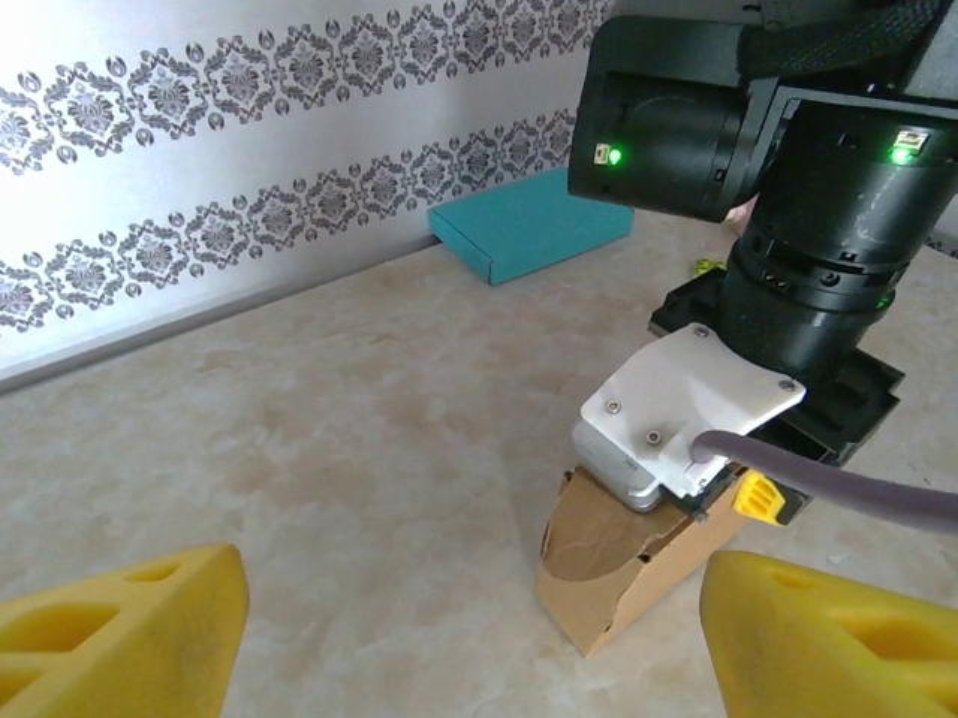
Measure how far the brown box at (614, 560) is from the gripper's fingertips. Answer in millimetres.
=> 169
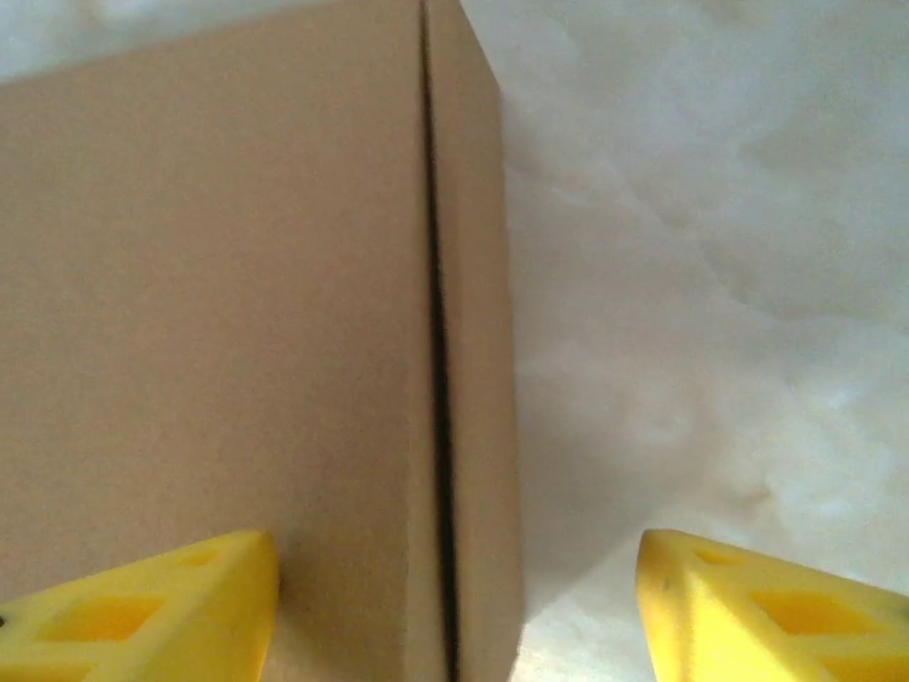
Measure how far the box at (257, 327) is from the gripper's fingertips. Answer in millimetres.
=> 58
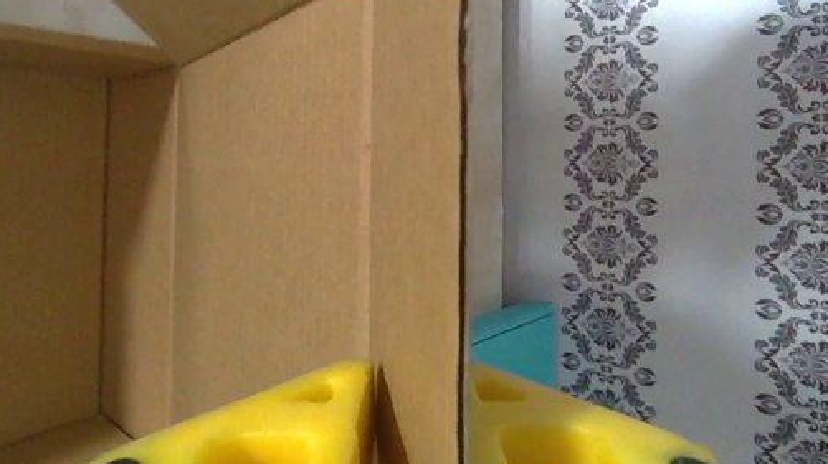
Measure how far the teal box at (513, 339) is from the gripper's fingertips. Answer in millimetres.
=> 375
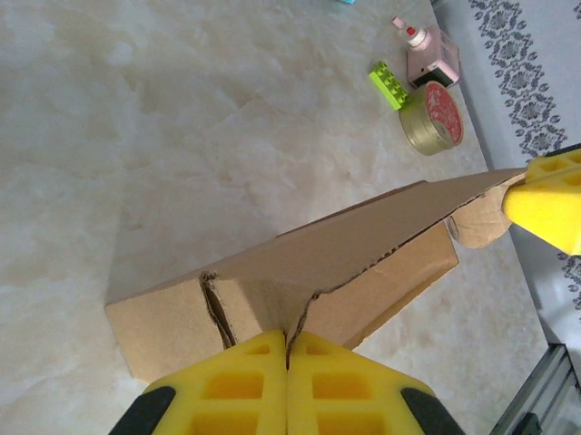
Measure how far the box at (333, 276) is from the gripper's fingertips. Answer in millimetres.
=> 26
